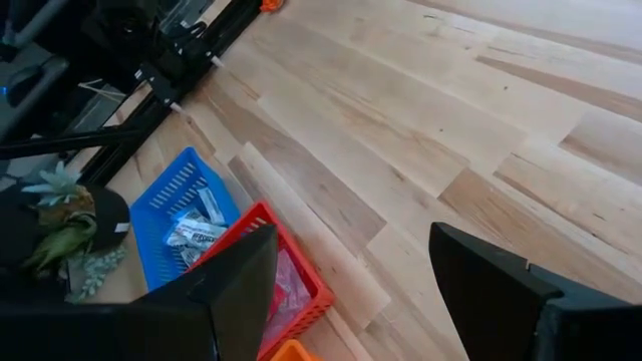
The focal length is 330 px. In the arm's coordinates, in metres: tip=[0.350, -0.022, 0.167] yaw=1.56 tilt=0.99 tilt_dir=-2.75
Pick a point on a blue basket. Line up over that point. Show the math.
Blue basket: pixel (188, 175)
Spot straight below the gripper: (460, 308)
Error right in the image ≈ -0.292 m
Error up in the image ≈ 0.172 m
Image right, in the arm's axes = (cos(yaw), sin(yaw)) = (cos(1.56), sin(1.56)) = (0.011, 1.000)
Image up, in the arm's axes = (-sin(yaw), cos(yaw)) = (-1.000, 0.011)
Move = error right × image right + error up × image up = -0.292 × (0.011, 1.000) + 0.172 × (-1.000, 0.011) = (-0.175, -0.290) m
New position = tip + move = (0.350, -0.022) + (-0.175, -0.290) = (0.175, -0.312) m
Distance to move = √((-0.175)² + (-0.290)²) = 0.339 m
Lined up already (within 0.02 m)? 0.339 ≥ 0.02, so no
